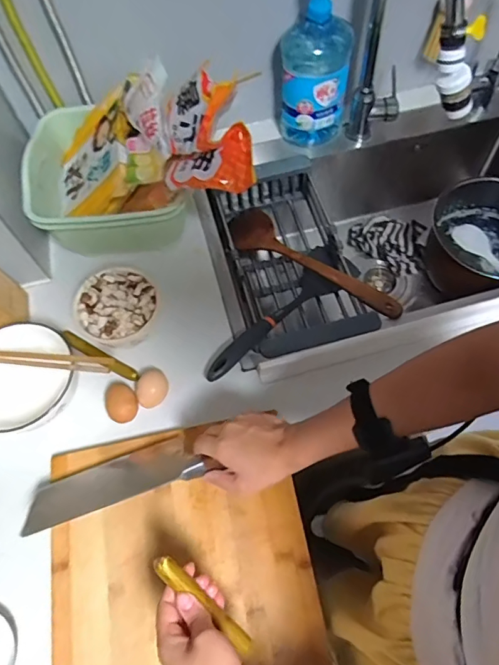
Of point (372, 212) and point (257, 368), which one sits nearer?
point (257, 368)

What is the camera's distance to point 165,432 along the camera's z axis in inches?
24.88

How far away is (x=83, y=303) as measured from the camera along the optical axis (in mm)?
668

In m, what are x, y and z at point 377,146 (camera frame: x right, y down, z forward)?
(0.244, -0.350, 0.878)

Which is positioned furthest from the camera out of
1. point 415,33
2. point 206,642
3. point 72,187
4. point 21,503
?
point 415,33

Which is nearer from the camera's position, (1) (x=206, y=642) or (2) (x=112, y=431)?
(1) (x=206, y=642)

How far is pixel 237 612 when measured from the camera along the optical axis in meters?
0.528

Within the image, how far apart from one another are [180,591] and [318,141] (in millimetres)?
769

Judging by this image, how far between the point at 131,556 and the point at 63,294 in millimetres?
417

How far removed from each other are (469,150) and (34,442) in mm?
945

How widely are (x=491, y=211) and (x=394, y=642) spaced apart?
33.29 inches

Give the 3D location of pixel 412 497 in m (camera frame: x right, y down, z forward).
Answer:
(0.161, 0.163, 0.444)

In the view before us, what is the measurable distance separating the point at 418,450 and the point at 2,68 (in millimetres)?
771

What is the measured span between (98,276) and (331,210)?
55.5 cm

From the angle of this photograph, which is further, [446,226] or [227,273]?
[446,226]

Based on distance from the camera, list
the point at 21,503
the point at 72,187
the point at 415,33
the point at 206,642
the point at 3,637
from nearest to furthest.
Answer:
the point at 206,642
the point at 3,637
the point at 21,503
the point at 72,187
the point at 415,33

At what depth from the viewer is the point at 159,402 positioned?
0.651 m

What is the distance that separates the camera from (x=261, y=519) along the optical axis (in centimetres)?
57.3

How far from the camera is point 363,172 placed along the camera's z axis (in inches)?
37.07

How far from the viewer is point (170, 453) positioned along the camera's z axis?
24.00 inches

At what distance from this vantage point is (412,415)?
0.420 m

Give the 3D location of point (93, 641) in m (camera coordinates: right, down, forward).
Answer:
(-0.174, 0.348, 0.524)

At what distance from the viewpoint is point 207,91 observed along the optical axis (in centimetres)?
59.0
